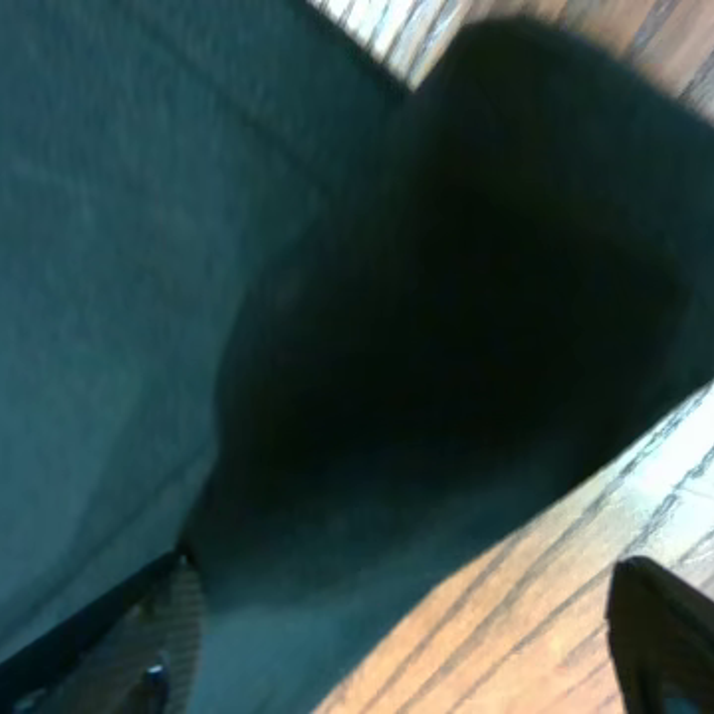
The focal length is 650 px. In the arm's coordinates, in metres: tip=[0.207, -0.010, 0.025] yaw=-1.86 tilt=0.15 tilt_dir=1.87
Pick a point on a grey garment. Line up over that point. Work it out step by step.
Grey garment: at (58, 161)
Spot straight below the gripper: (425, 446)
Gap right in the picture ≈ -0.064 m
Gap up in the picture ≈ 0.053 m
Picture right, in the arm's axes = (cos(yaw), sin(yaw)) = (cos(-1.86), sin(-1.86)) = (-0.285, -0.958)
Picture up, in the arm's axes = (-sin(yaw), cos(yaw)) = (0.958, -0.285)
Move = gap right · picture right + gap up · picture up = -0.064 · (-0.285, -0.958) + 0.053 · (0.958, -0.285) = (0.069, 0.046) m
New position = tip + move = (0.207, -0.010) + (0.069, 0.046) = (0.276, 0.036) m
Distance to move = √(0.069² + 0.046²) = 0.083 m
Lined up already (within 0.02 m)? 0.083 ≥ 0.02, so no
